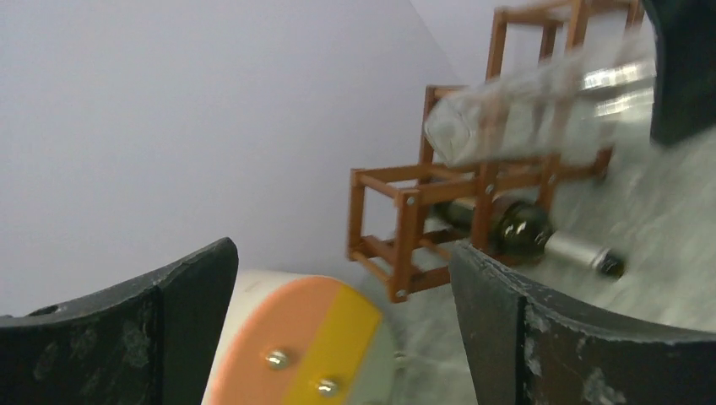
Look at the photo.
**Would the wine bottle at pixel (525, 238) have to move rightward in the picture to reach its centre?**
no

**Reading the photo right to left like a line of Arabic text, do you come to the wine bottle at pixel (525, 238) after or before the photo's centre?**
before

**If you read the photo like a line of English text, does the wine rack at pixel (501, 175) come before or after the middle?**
after

